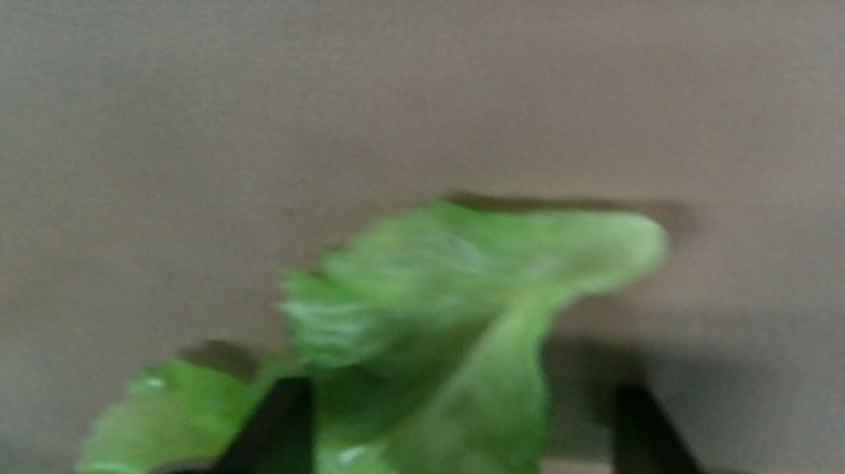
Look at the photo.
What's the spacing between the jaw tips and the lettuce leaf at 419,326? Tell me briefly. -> From the fingertips, the distance to the lettuce leaf at 419,326 comes to 4.1 cm.
